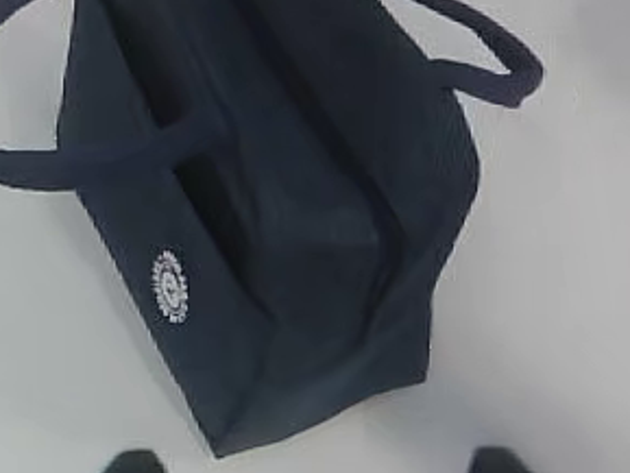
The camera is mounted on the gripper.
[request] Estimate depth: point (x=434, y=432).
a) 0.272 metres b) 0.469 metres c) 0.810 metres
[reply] b)
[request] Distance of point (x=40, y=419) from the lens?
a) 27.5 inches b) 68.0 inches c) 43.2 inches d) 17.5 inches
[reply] d)
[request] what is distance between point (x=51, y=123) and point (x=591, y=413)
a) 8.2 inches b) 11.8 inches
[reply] b)
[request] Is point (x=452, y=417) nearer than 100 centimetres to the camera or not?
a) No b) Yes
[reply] b)
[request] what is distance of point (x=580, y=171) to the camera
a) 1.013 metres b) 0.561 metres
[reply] b)
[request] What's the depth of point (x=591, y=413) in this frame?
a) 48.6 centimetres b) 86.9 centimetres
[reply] a)
